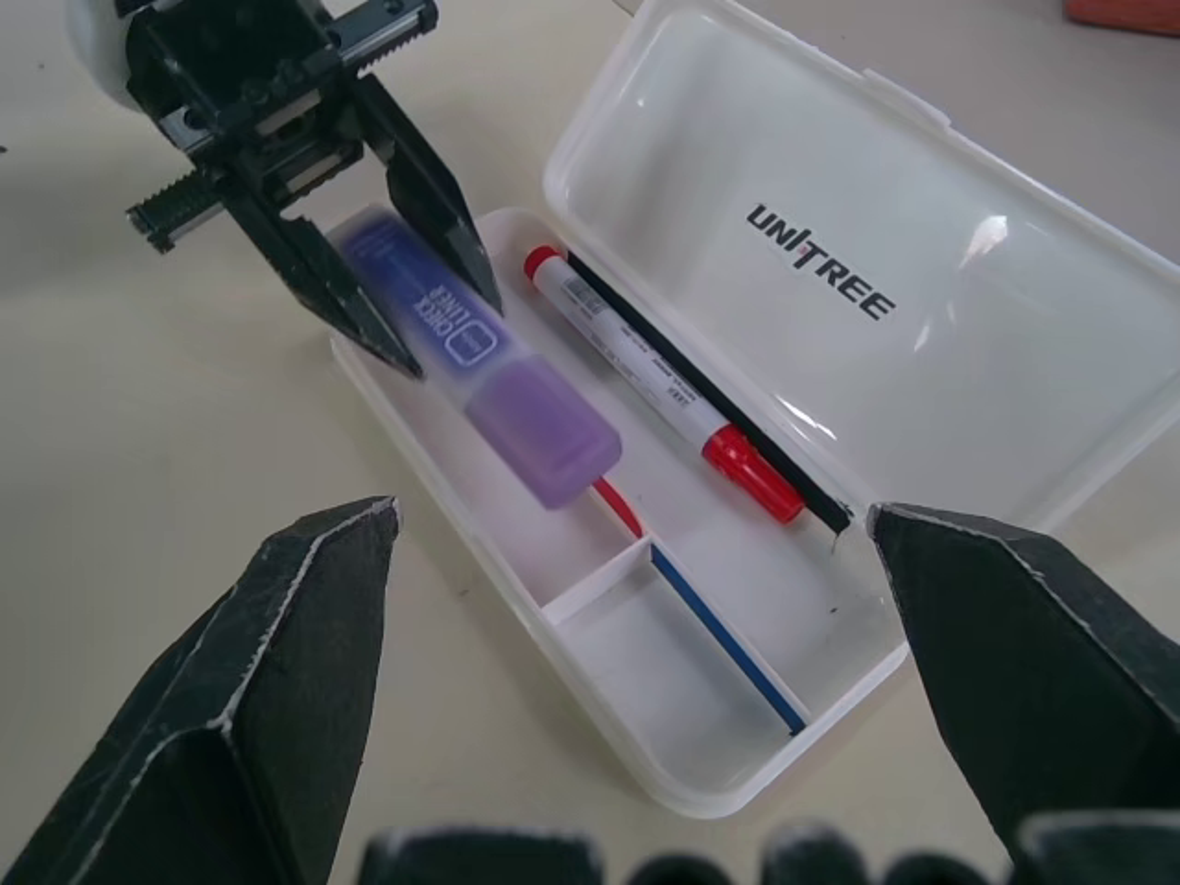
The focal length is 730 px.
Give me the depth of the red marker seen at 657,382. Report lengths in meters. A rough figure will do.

About 0.23 meters

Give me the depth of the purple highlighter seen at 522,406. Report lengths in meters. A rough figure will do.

About 0.19 meters

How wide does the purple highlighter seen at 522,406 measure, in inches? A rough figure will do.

About 1 inch

